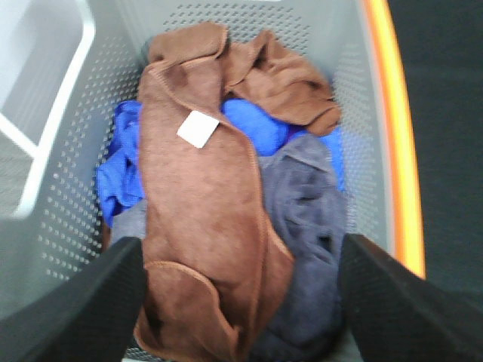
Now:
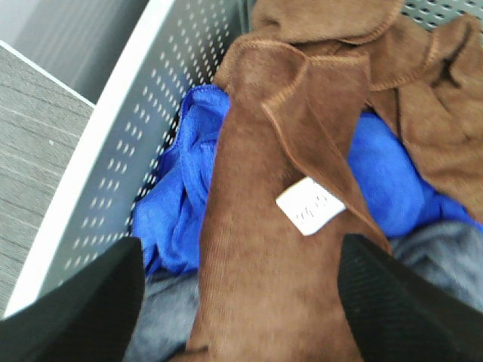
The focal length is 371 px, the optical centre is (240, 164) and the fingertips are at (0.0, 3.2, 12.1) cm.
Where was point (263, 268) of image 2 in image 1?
[179, 168]
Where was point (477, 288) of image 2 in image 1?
[321, 163]
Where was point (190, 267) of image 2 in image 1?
[140, 199]
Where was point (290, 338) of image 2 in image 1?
[206, 204]
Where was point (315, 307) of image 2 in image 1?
[218, 186]
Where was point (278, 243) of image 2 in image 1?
[185, 155]
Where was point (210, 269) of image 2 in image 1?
[147, 172]
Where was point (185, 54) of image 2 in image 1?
[106, 84]
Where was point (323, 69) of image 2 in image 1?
[190, 68]
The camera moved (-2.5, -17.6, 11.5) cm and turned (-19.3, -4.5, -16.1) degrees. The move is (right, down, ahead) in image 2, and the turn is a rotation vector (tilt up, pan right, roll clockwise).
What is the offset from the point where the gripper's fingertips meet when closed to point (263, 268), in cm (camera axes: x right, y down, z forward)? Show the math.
In image 1: (179, 168)
Lens distortion: small
With the camera's turn undone = (179, 168) rotated by (19.3, 4.5, 16.1) degrees = (225, 26)
Parallax in y = 26 - 268 = -242 px
Pixels from centre = 26 - 164 = -138 px
Depth = (focal length · move down - pixels from centre · move ahead) / parallax = (371 · (-17.6) - (-138) · 11.5) / (-242) = (-6529.6 - (-1587)) / (-242) = -4942.6 / (-242) = 20.4 cm
Right of the camera = (x - centre x) · depth / focal length = (263 - 240) · 20.4 / 371 = 1.3 cm
Down from the camera = (y - centre y) · depth / focal length = (268 - 164) · 20.4 / 371 = 5.7 cm
Offset = (right, down, depth) - fingertips = (1.3, 5.7, 20.4) - (0.0, 3.2, 12.1) = (1.3, 2.5, 8.3) cm
If I closed now, would that point be between the fingertips? no
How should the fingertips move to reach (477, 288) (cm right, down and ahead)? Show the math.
In image 1: (321, 163)
Lens distortion: small
With the camera's turn undone = (321, 163) rotated by (19.3, 4.5, 16.1) degrees = (372, 63)
Parallax in y = 63 - 288 = -225 px
Pixels from centre = 63 - 164 = -101 px
Depth = (focal length · move down - pixels from centre · move ahead) / parallax = (371 · (-17.6) - (-101) · 11.5) / (-225) = (-6529.6 - (-1161.5)) / (-225) = -5368.1 / (-225) = 23.9 cm
Right of the camera ≈ 15.1 cm
Down from the camera ≈ 7.9 cm
Offset = (right, down, depth) - fingertips = (15.1, 7.9, 23.9) - (0.0, 3.2, 12.1) = (15.1, 4.7, 11.8) cm
If I closed now, would that point be between the fingertips? no
